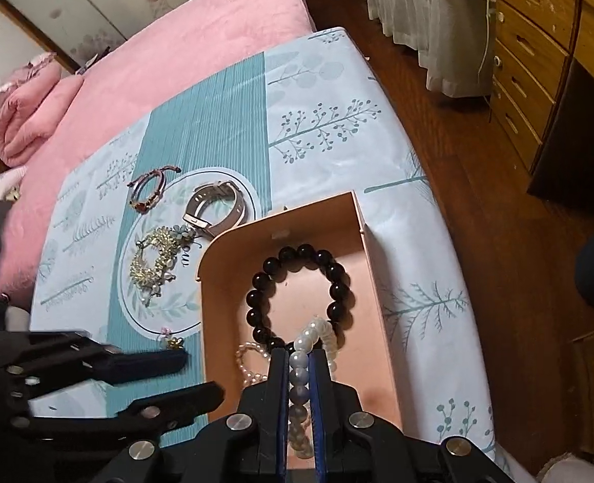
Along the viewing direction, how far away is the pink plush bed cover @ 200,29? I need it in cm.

It's roughly 100.1 cm from the lens.

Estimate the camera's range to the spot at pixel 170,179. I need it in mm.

It's 387 mm away.

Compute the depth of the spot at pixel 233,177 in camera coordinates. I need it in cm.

About 34.1 cm from the camera.

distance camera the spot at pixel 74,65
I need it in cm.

About 214.8 cm.

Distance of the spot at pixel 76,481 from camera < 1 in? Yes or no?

No.

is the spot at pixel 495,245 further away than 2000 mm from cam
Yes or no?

No.

